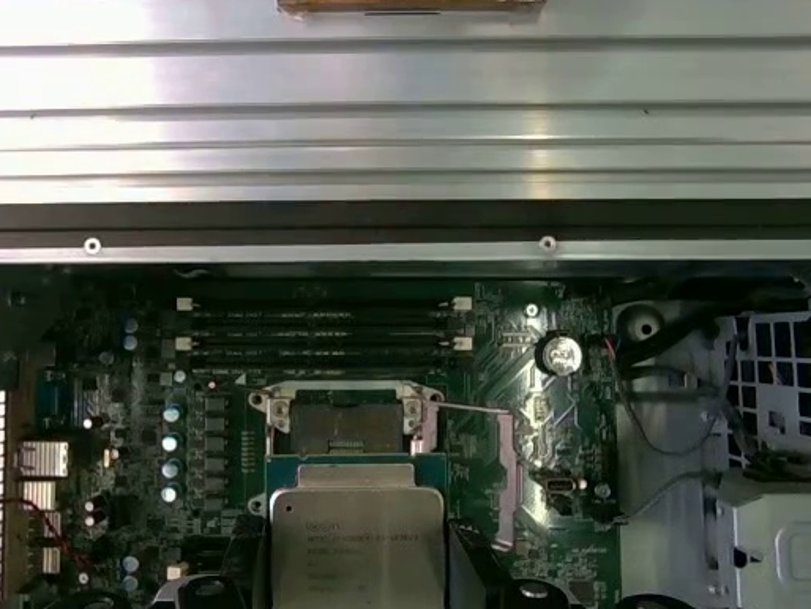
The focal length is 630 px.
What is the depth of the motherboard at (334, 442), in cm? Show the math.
Actual size ≈ 30.2 cm
Edges: (29, 438), (616, 446)
Apparent size = √((616 - 29)² + (446 - 438)²) = 587 px
Depth = focal length × actual size / apparent size = 630 × 30.2 / 587 = 32.4 cm
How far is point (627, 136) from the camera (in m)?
0.360
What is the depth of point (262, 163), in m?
0.363
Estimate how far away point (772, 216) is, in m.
0.185
